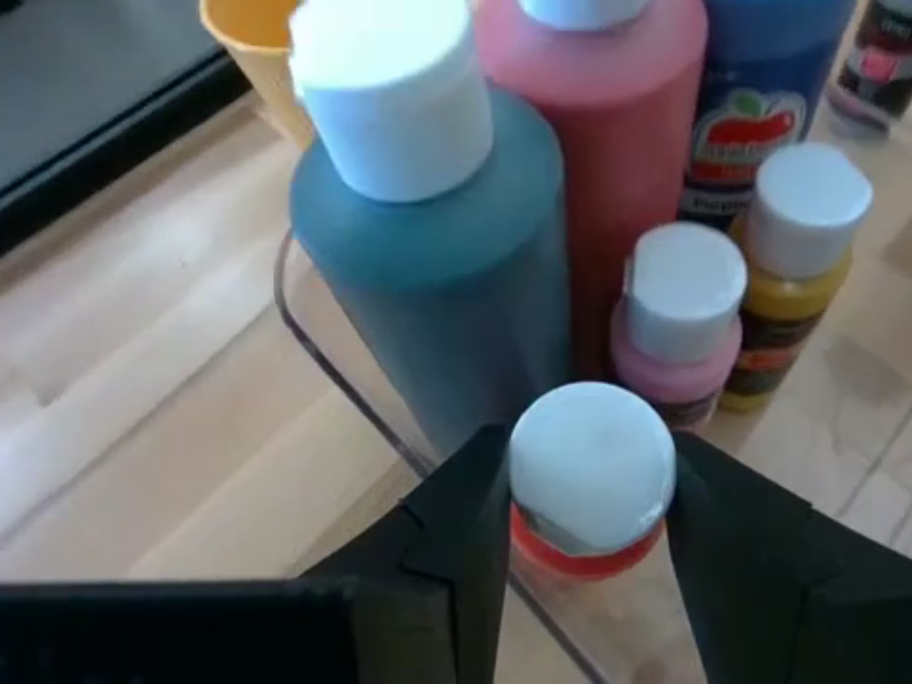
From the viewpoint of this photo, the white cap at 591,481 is 9.4 centimetres away.
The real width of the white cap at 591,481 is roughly 2.5 centimetres.
